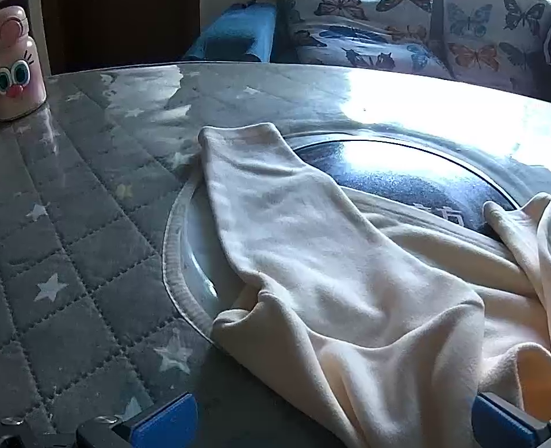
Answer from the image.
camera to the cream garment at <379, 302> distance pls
21.9 cm

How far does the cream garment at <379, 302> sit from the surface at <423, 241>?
7.8 cm

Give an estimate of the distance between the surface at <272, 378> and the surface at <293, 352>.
1.8 cm

